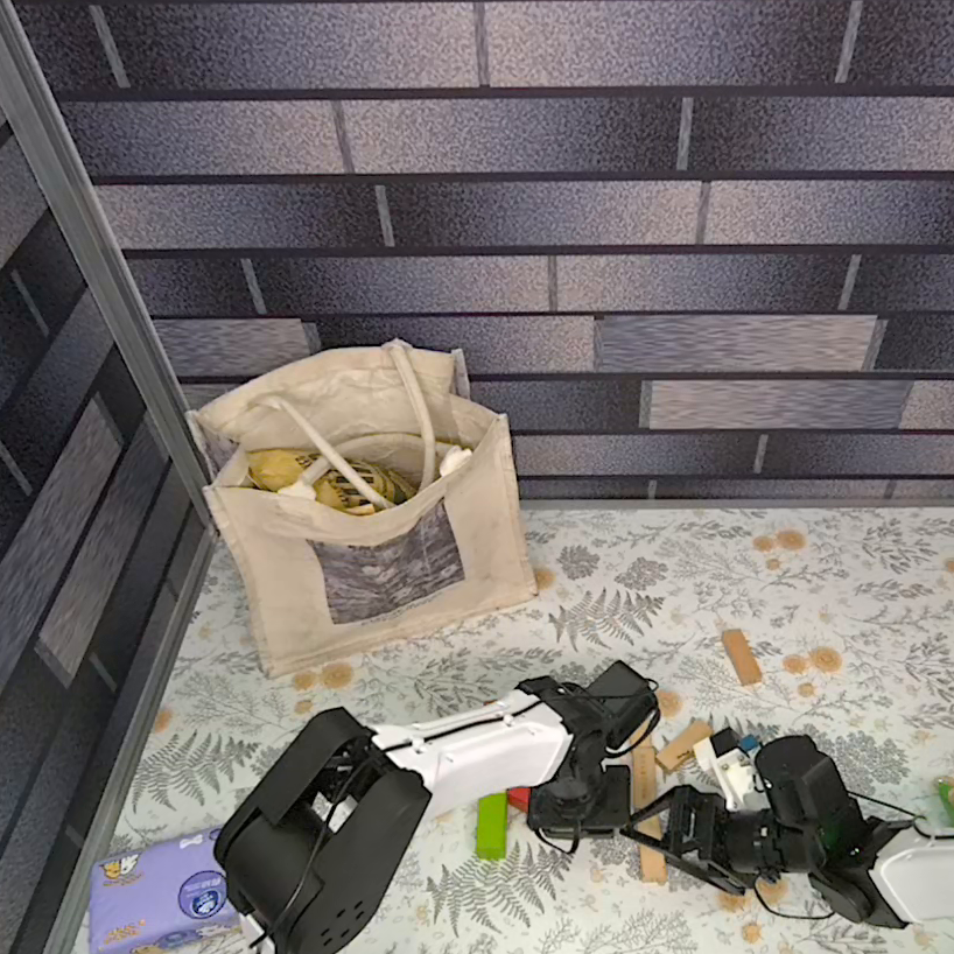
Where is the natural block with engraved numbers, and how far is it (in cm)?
(646, 769), 96.1 cm
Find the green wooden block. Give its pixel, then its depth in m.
(492, 811), 0.914 m
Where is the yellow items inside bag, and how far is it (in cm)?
(272, 470), 92.3 cm
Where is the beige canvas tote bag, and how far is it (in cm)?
(360, 496), 91.2 cm
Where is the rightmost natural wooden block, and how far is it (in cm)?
(741, 653), 107.2 cm
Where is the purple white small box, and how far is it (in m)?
(141, 902), 0.824 m
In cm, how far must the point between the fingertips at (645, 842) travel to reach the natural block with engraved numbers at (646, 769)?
10.7
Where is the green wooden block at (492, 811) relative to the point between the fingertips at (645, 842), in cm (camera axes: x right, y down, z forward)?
-16.2, -2.1, 4.4
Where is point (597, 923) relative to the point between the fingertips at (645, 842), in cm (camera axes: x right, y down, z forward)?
-4.9, 8.0, -0.7
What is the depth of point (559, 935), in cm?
85.3
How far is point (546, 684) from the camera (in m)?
0.71
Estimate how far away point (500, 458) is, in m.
0.94
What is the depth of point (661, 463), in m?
1.23
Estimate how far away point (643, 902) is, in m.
0.88
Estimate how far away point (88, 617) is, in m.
0.97
